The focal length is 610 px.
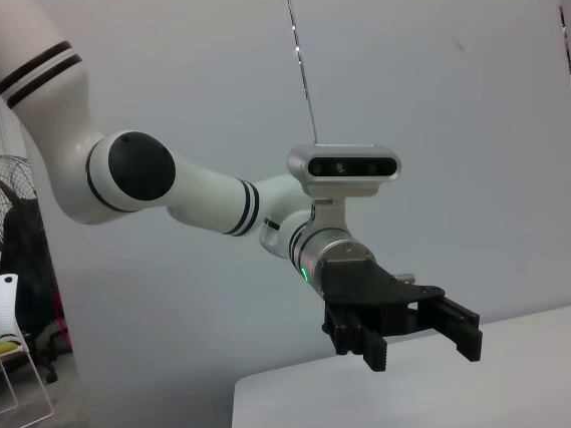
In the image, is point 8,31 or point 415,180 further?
point 415,180

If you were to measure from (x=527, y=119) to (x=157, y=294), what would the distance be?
612 mm

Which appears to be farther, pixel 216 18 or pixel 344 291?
pixel 216 18

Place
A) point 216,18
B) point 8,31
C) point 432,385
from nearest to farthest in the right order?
point 8,31
point 432,385
point 216,18

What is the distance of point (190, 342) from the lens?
0.91m

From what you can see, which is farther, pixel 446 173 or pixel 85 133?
pixel 446 173

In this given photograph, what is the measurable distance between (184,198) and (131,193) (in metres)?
0.06

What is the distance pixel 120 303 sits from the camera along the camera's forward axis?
89.6 cm

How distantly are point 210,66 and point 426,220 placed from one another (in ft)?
1.29

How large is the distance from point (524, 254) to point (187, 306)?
1.706 feet

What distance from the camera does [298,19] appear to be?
882 mm

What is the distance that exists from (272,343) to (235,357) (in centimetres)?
5.9

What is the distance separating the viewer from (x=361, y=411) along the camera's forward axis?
2.297ft

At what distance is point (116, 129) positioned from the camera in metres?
0.88

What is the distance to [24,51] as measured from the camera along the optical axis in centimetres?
44.8

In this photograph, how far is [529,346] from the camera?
2.632 feet

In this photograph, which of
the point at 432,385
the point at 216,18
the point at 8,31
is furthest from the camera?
the point at 216,18

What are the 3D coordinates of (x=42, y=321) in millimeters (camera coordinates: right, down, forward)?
(-1290, 572, 3309)

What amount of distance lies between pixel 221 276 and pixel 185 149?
19.3 cm

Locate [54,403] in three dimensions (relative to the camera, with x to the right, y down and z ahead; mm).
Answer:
(-1200, 989, 3239)

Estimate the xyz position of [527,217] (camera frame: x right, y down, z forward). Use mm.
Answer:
(372, 5, 928)

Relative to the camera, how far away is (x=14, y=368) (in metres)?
3.93

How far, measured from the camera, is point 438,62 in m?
0.90
